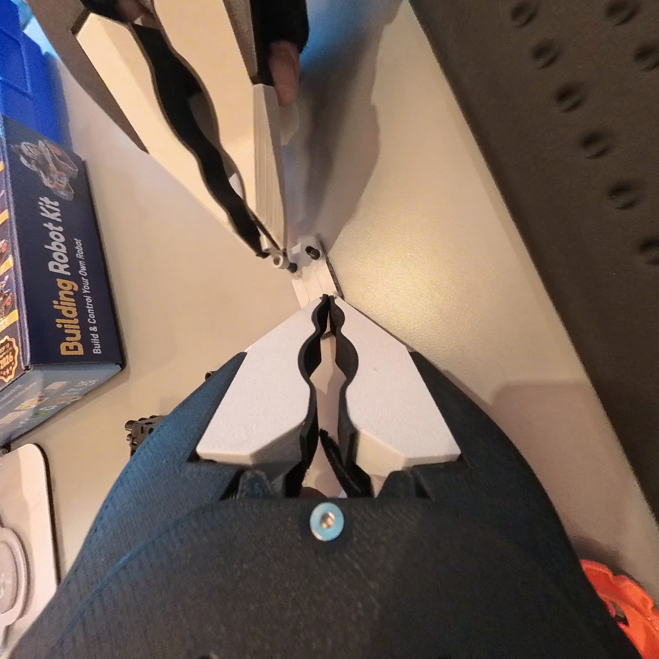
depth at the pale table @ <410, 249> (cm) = 14.5
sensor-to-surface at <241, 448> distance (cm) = 6.5
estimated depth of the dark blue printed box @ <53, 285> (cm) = 20.7
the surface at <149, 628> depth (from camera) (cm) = 3.8
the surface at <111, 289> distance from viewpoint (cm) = 24.7
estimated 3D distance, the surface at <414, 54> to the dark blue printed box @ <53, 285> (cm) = 28.4
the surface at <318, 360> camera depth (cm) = 11.0
